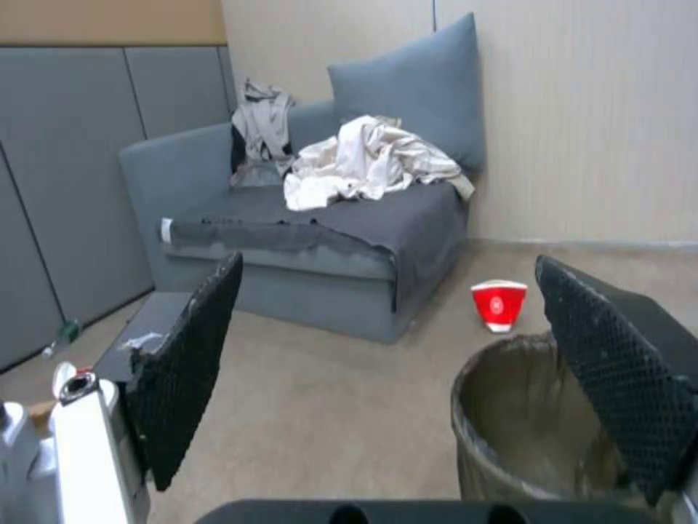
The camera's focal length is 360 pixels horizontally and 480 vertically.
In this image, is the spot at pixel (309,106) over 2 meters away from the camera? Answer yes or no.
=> no
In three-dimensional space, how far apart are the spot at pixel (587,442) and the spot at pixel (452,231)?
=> approximately 0.79 meters
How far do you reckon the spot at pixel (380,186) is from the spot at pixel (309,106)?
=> approximately 0.62 meters
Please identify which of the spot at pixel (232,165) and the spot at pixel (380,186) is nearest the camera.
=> the spot at pixel (380,186)
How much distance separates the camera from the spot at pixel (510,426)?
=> approximately 0.56 meters
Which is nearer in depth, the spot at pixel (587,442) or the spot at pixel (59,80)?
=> the spot at pixel (587,442)
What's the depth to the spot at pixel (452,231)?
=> approximately 1.25 meters
